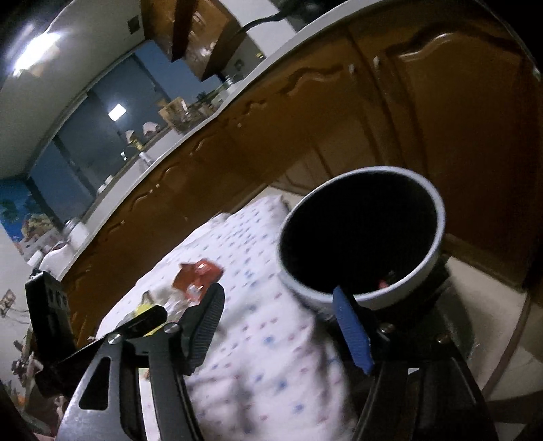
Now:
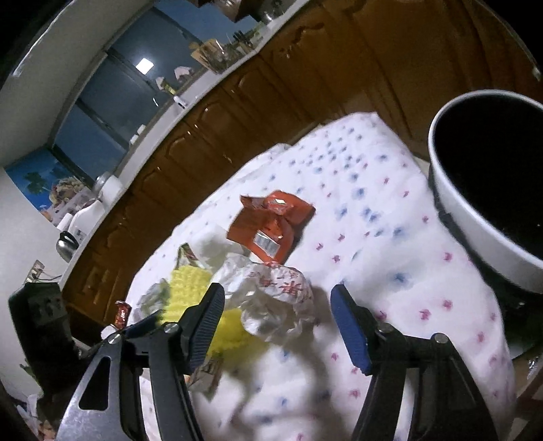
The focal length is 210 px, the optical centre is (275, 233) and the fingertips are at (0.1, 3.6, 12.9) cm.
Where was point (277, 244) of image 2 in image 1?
[199, 291]
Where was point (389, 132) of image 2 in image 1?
[279, 215]
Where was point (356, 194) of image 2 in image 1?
[246, 261]
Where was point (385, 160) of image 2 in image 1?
[265, 238]
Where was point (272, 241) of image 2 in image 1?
[197, 289]
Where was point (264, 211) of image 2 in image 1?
[192, 273]
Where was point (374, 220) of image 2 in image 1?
[249, 277]
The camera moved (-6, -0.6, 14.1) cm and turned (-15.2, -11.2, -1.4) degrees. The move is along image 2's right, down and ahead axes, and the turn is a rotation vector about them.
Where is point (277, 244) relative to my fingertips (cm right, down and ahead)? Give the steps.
Match in image 1: (199, 291)
Lens distortion: too large to triangulate
Depth: about 19.8 cm
Right of the camera = (x - centre x) * depth / focal length = (277 - 275) * 19.8 / 210 = 0.2 cm
Down from the camera = (y - centre y) * depth / focal length = (244 - 233) * 19.8 / 210 = 1.0 cm
Offset = (right, down, depth) - fingertips = (0.2, 1.0, 19.8) - (0.1, 3.6, 12.9) = (0.1, -2.6, 6.9) cm
Between the fingers? no
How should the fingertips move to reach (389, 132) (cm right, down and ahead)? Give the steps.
Match in image 1: (279, 215)
Lens distortion: too large to triangulate
Depth: about 21.1 cm
Right of the camera: about 14.2 cm
Down from the camera: about -12.6 cm
Offset = (right, down, depth) - fingertips = (14.2, -12.6, 21.1) - (0.1, 3.6, 12.9) = (14.1, -16.2, 8.2) cm
Between the fingers? no
